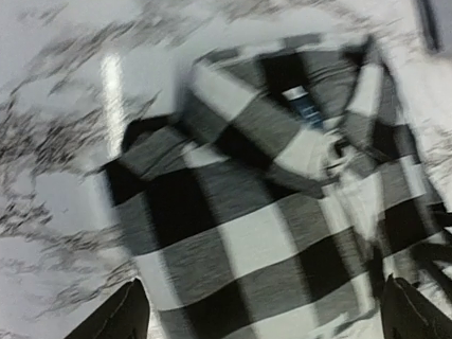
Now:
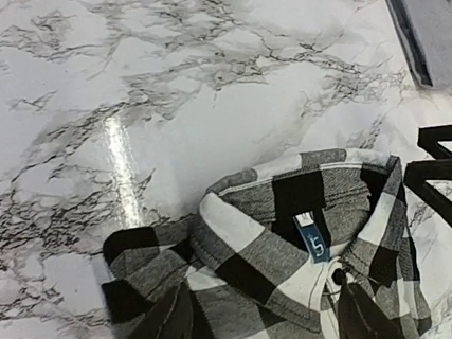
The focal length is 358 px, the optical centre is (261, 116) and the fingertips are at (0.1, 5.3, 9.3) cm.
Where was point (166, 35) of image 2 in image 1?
out of view
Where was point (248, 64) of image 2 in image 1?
[262, 1]
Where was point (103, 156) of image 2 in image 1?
[107, 74]
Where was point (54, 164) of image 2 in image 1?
[57, 79]
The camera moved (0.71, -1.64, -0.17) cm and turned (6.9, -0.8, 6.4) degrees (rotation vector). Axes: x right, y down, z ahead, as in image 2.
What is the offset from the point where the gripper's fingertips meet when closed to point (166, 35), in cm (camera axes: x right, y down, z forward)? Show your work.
Same point in image 1: out of view, so can't triangulate
Estimated depth ≈ 27.2 cm
Right of the camera ≈ -7.5 cm
Down from the camera ≈ -6.4 cm
Offset = (right, down, depth) - fingertips = (-7.5, -6.4, 27.2) - (0.1, 5.3, 9.3) = (-7.6, -11.7, 17.9) cm
Is that point where the fingertips would close? no
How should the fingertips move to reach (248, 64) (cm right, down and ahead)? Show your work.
Same point in image 1: (262, 1)
Lens distortion: too large to triangulate
Estimated depth ≈ 29.6 cm
Right of the camera = (x - centre x) * depth / focal length = (248 - 261) * 29.6 / 358 = -1.1 cm
Down from the camera = (y - centre y) * depth / focal length = (64 - 116) * 29.6 / 358 = -4.3 cm
Offset = (right, down, depth) - fingertips = (-1.1, -4.3, 29.6) - (0.1, 5.3, 9.3) = (-1.2, -9.6, 20.3) cm
Is that point where the fingertips would close? no
